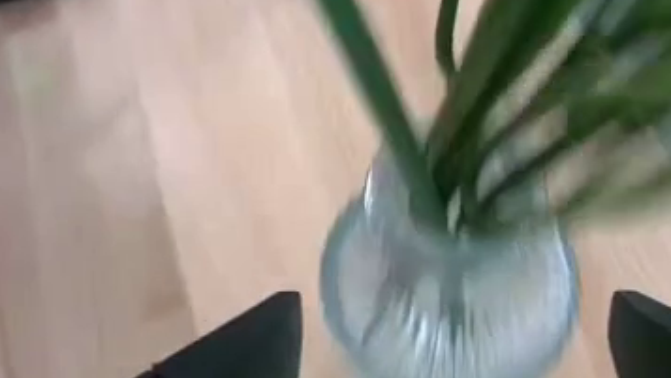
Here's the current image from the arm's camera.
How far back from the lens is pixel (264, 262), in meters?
About 0.236 m
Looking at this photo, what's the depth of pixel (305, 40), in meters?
About 0.285 m
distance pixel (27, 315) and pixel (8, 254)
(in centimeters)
About 4.6 cm
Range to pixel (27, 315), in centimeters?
About 39.9 cm
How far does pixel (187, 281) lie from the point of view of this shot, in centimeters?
About 23.6 cm
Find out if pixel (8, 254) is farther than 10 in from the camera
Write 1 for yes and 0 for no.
1
